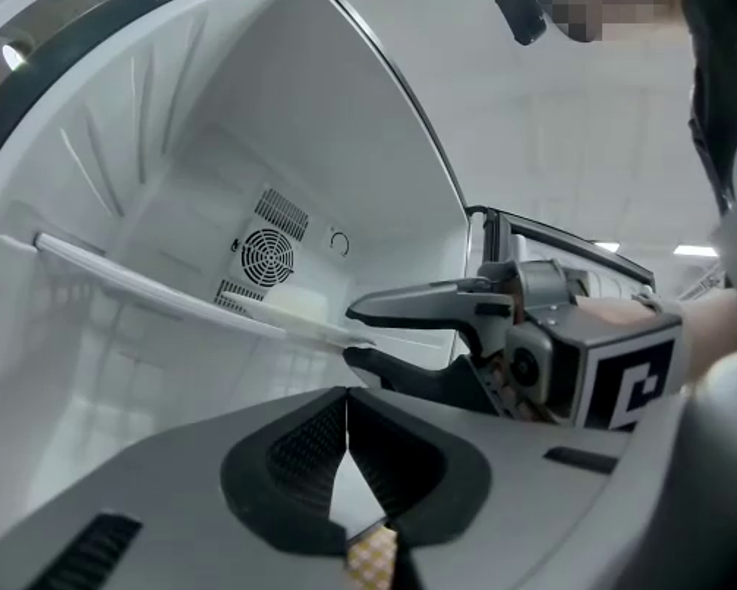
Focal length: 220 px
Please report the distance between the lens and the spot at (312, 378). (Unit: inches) The z-distance from the camera to the spot at (312, 378) is 14.4 in.
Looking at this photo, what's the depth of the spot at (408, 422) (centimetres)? Seen from the camera, the spot at (408, 422) lies at a depth of 7.5 cm.
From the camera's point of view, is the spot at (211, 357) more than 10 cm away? Yep.
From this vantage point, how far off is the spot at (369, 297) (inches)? The estimated depth of the spot at (369, 297) from the camera is 6.3 in.
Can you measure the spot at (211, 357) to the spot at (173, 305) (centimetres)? The straight-line distance between the spot at (211, 357) and the spot at (173, 305) is 19.8 cm.
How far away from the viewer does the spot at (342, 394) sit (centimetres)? Looking through the camera, the spot at (342, 394) is about 10.0 cm away.
